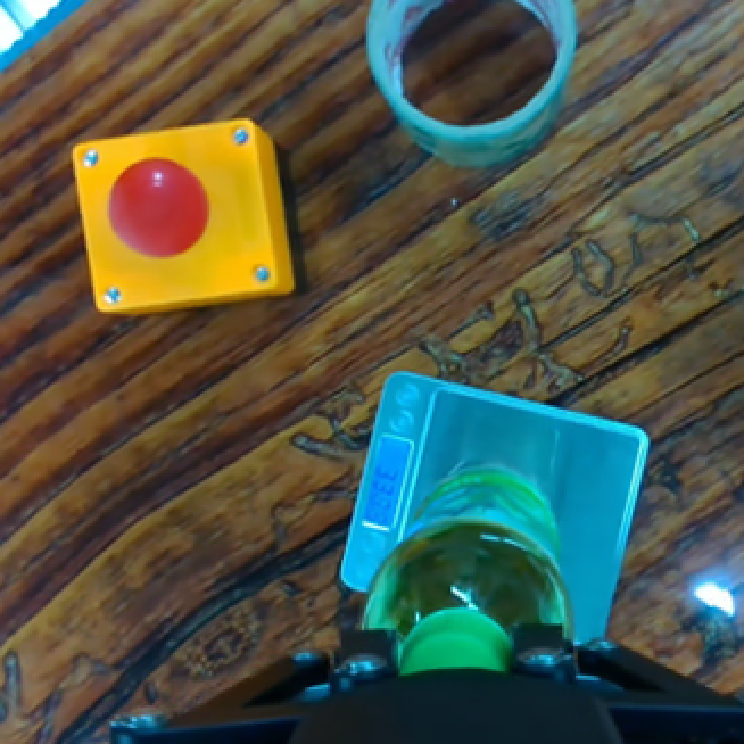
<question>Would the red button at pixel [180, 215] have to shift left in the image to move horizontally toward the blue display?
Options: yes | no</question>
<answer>no</answer>
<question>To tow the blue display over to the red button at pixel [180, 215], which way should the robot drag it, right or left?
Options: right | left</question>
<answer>left</answer>
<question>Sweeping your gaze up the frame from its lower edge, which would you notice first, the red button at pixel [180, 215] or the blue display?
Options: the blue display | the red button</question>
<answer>the blue display</answer>
